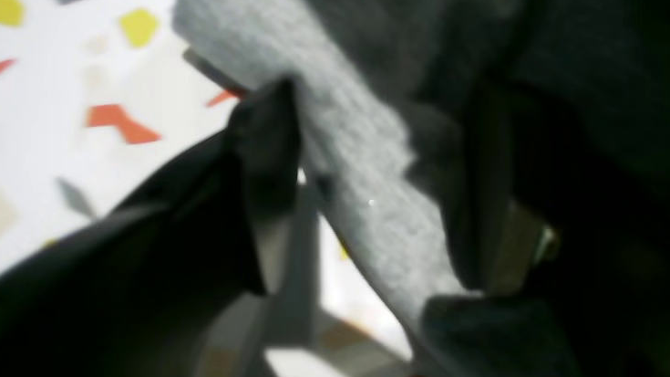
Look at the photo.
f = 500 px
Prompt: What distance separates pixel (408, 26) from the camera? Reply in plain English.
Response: About 10.5 cm from the camera.

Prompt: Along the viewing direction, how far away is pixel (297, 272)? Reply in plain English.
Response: It's 11.3 cm away.

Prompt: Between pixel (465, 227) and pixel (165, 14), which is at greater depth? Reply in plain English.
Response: Pixel (165, 14) is the more distant one.

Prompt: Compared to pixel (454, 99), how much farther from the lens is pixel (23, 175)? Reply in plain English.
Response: 2.1 cm farther.

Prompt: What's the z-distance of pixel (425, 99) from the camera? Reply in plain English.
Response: Roughly 10.6 cm from the viewpoint.

